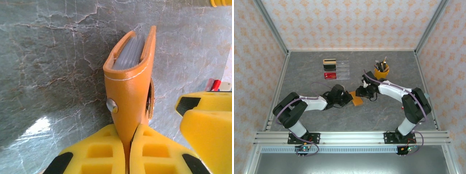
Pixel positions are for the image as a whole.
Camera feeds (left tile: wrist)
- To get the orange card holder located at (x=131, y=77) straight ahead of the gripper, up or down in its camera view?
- Up, in the camera frame.
